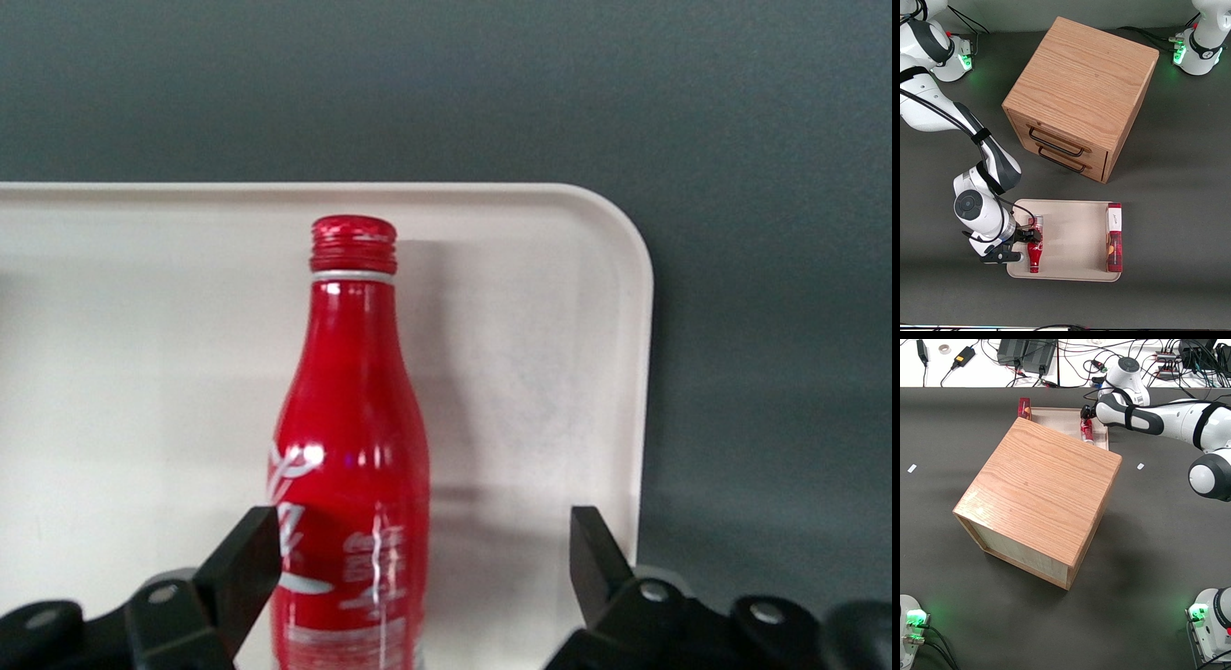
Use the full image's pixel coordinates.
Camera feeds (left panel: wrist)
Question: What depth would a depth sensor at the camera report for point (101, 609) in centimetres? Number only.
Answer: 23.3

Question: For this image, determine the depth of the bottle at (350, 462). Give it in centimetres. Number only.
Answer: 15.8

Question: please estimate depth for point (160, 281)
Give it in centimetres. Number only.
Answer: 23.3

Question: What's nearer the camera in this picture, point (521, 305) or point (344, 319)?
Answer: point (344, 319)

